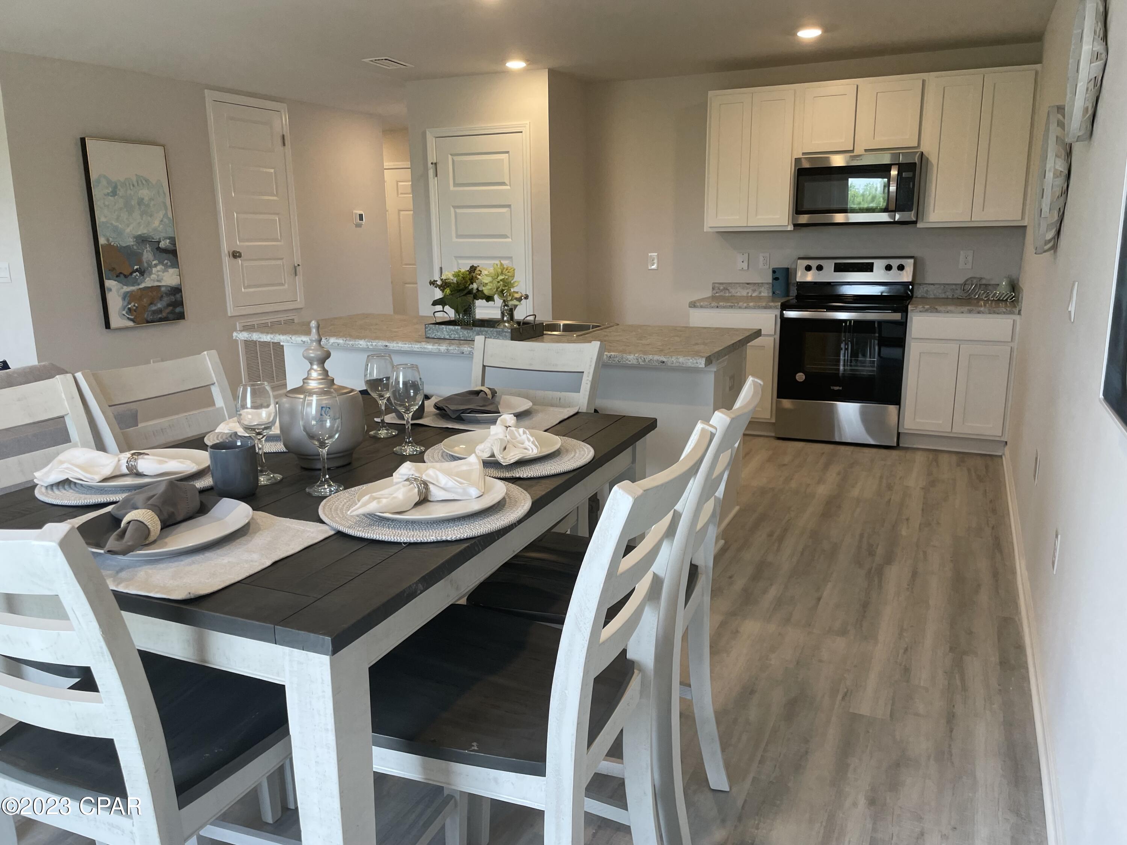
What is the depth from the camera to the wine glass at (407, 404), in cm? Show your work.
Edge pixels: (406, 364), (407, 455)
Actual span parallel to the image plane ≈ 21.9 cm
Apparent span = √((407 - 406)² + (455 - 364)²) = 91 px
Focal length ≈ 850 px
Depth = focal length × actual span / apparent span = 850 × 21.9 / 91 = 204.6 cm
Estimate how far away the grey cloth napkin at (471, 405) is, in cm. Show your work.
Edge pixels: (433, 405), (499, 408)
Actual span parallel to the image plane ≈ 18.7 cm
Apparent span = √((499 - 433)² + (408 - 405)²) = 66 px
Depth = focal length × actual span / apparent span = 850 × 18.7 / 66 = 240.8 cm
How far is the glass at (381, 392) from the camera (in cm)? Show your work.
Edge pixels: (378, 353), (382, 437)
Actual span parallel to the image plane ≈ 21.1 cm
Apparent span = √((382 - 378)² + (437 - 353)²) = 84 px
Depth = focal length × actual span / apparent span = 850 × 21.1 / 84 = 213.5 cm
